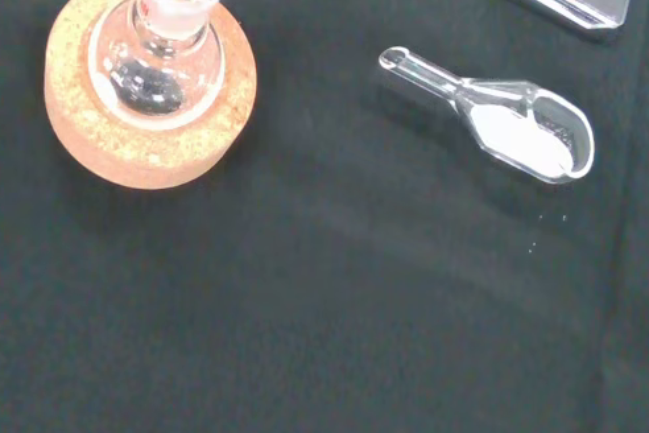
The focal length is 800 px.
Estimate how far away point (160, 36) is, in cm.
26.6
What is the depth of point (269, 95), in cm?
34.6
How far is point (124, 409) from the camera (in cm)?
29.5
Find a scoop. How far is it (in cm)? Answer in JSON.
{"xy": [501, 133], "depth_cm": 36.6}
